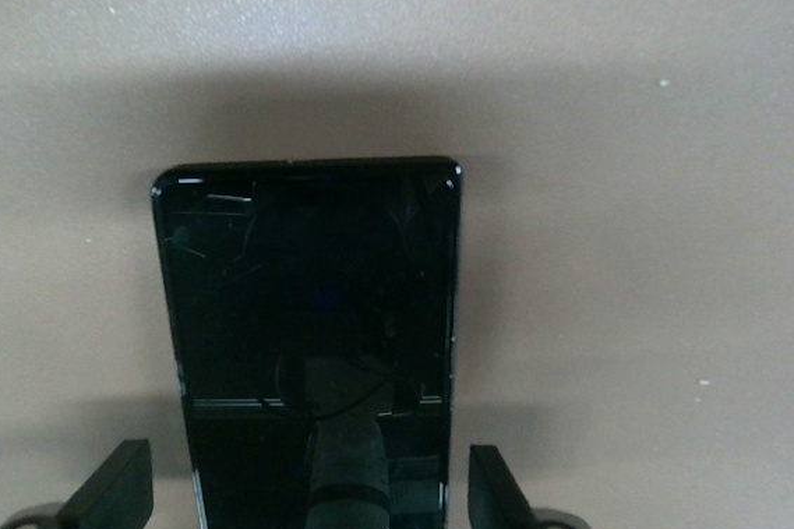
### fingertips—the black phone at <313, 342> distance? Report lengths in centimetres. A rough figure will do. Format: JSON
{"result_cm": 5}

